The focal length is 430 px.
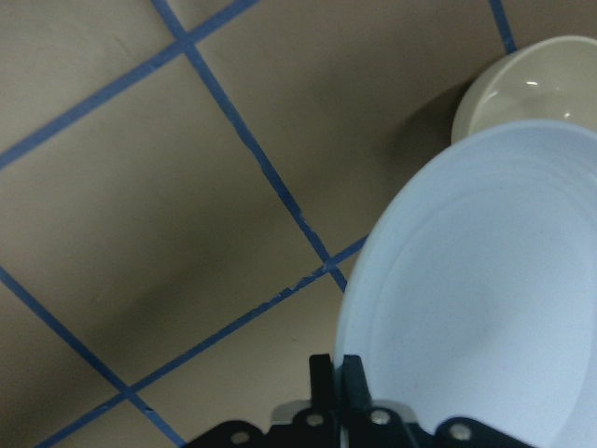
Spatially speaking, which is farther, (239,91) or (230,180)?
(230,180)

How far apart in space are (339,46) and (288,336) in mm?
285

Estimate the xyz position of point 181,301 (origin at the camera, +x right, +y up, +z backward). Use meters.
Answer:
(-0.116, -0.074, -0.413)

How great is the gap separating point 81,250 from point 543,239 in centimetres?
35.4

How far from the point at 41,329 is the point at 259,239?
217 mm

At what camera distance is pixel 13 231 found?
361 millimetres

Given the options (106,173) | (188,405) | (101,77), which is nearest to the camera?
(101,77)

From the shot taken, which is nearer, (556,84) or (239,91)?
(239,91)

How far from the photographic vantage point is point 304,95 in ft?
1.205

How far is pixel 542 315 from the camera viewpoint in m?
0.217

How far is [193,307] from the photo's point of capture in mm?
418

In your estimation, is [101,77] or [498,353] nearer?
[498,353]

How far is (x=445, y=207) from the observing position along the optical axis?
0.204 meters

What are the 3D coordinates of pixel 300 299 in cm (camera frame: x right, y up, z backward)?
(-0.2, -7.7, -43.8)

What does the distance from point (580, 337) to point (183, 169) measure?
12.01 inches

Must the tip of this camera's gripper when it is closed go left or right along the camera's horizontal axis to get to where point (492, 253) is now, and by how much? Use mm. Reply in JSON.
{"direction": "right", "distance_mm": 80}

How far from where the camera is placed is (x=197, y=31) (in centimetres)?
33.4

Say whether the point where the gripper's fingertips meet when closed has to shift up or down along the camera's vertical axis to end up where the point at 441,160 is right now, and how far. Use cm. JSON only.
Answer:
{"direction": "up", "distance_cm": 8.7}

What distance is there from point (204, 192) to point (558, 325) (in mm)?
281

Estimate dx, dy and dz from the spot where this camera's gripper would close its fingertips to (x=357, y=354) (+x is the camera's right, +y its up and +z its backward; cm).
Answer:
(1.3, -0.1, -3.6)

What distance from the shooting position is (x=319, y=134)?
1.252ft

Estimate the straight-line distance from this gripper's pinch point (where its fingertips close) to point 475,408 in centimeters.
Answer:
9.7

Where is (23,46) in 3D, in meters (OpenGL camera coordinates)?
(-0.205, 0.130, -0.316)

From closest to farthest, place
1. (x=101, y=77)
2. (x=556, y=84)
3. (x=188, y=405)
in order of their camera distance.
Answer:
(x=101, y=77)
(x=556, y=84)
(x=188, y=405)

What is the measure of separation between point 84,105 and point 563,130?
1.074ft

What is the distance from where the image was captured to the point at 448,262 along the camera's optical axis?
210mm

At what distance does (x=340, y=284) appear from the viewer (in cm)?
44.1
